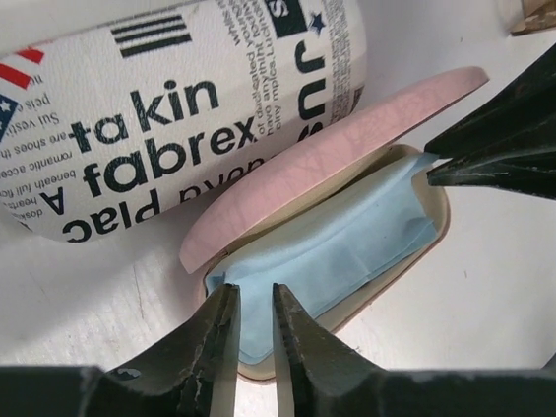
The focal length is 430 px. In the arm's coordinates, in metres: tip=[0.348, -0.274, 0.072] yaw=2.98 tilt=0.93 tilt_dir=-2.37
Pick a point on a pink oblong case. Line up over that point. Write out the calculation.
Pink oblong case: at (344, 152)
Going straight down, the gripper lands at: (193, 275)
Error right in the picture ~ 0.019 m
Error up in the picture ~ 0.052 m
Picture right, in the arm's axes = (cos(yaw), sin(yaw)) = (cos(2.98), sin(2.98)) = (-0.987, 0.161)
Picture up, in the arm's axes = (-sin(yaw), cos(yaw)) = (-0.161, -0.987)
Move = error right * picture right + error up * picture up = 0.019 * (-0.987, 0.161) + 0.052 * (-0.161, -0.987) = (-0.027, -0.048) m
Goal = tip + move = (0.348, -0.274) + (-0.027, -0.048) = (0.321, -0.322) m
Length of the move = sqrt((-0.027)**2 + (-0.048)**2) = 0.055 m
Lined up before moving (within 0.02 m)? 0.055 >= 0.02, so no
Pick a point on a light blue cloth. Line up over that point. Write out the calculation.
Light blue cloth: at (325, 255)
Going straight down, the gripper lands at: (193, 275)
Error right in the picture ~ 0.066 m
Error up in the picture ~ 0.004 m
Picture right, in the arm's axes = (cos(yaw), sin(yaw)) = (cos(2.98), sin(2.98)) = (-0.987, 0.161)
Picture up, in the arm's axes = (-sin(yaw), cos(yaw)) = (-0.161, -0.987)
Move = error right * picture right + error up * picture up = 0.066 * (-0.987, 0.161) + 0.004 * (-0.161, -0.987) = (-0.066, 0.007) m
Goal = tip + move = (0.348, -0.274) + (-0.066, 0.007) = (0.282, -0.267) m
Length of the move = sqrt((-0.066)**2 + 0.007**2) = 0.066 m
Lined up before moving (within 0.02 m)? 0.066 >= 0.02, so no
